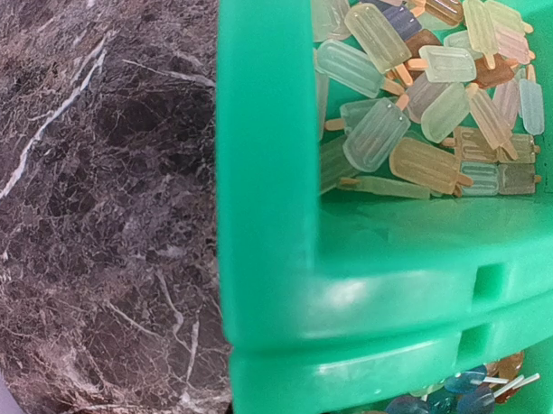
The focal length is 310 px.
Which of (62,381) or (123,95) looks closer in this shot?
(123,95)

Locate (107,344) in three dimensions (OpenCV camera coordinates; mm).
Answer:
(-108, 88, 165)

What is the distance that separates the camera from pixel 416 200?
0.343 feet

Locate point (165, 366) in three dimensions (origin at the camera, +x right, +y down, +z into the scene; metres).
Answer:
(-0.066, 0.096, 0.162)

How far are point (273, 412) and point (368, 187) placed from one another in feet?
0.261

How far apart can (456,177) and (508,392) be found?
13.0cm

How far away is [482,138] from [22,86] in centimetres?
26.9

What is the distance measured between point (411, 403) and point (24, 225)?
9.96 inches

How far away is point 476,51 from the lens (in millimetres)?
104

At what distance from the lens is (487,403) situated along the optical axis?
0.113m

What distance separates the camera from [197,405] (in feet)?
0.537

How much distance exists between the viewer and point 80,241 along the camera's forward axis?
0.158 m

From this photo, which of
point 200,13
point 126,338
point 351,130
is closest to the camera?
point 351,130

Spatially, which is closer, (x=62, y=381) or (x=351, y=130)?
(x=351, y=130)

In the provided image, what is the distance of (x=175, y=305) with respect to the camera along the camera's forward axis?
15.6 centimetres

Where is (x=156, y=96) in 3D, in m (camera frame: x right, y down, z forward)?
(-0.061, -0.057, 0.143)

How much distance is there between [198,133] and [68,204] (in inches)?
3.67

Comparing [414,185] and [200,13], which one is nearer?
[414,185]

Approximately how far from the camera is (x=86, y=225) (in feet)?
0.512

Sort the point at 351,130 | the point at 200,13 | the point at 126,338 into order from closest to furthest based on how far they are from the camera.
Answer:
the point at 351,130 → the point at 200,13 → the point at 126,338

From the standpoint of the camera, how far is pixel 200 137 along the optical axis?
14.4cm

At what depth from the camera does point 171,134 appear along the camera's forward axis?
14.5 centimetres

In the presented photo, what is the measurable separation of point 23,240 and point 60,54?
0.127 meters
